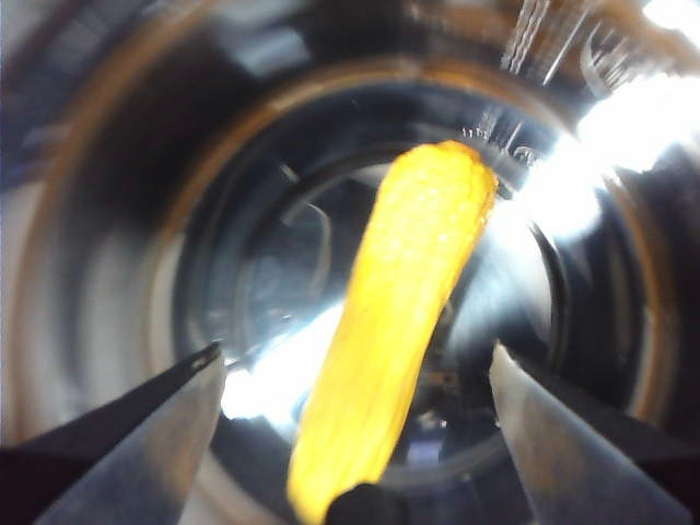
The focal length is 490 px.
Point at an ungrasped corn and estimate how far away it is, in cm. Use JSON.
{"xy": [398, 317], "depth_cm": 15.1}
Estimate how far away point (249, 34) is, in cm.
17.7
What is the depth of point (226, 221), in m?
0.214
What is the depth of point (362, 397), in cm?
15.0
